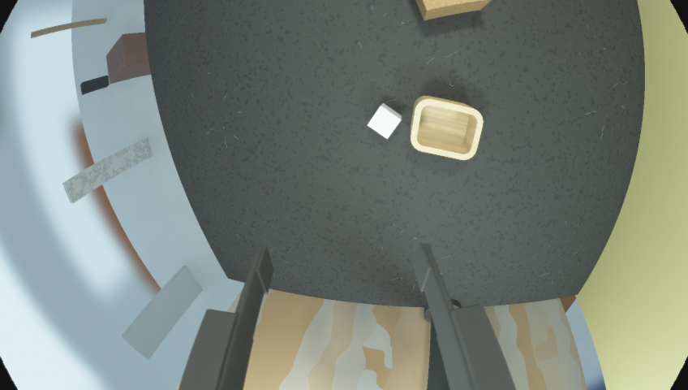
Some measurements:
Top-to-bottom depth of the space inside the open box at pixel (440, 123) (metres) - 0.043 m
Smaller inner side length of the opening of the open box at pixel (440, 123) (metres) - 0.051 m
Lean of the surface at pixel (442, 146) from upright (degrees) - 1 deg
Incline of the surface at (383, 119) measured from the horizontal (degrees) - 0 deg
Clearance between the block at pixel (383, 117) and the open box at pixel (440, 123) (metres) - 0.015 m
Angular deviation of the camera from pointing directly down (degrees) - 32 deg
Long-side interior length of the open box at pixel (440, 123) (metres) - 0.070 m
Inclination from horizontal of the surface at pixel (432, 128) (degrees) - 0 deg
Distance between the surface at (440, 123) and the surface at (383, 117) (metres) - 0.081 m
